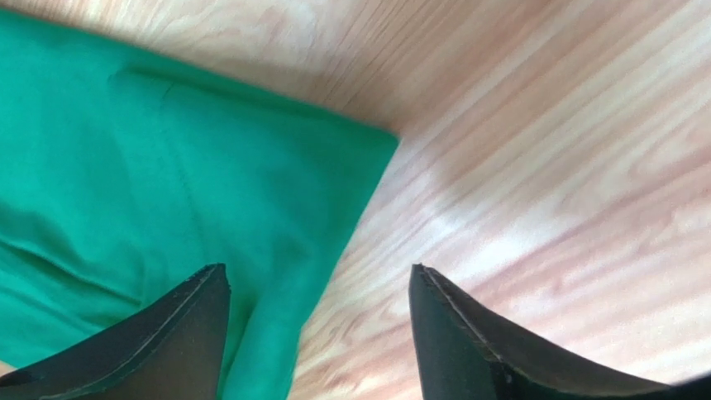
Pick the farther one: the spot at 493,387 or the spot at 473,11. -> spot at 473,11
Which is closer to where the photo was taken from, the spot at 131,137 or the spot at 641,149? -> spot at 641,149
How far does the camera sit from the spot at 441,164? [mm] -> 158
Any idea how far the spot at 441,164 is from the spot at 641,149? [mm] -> 51
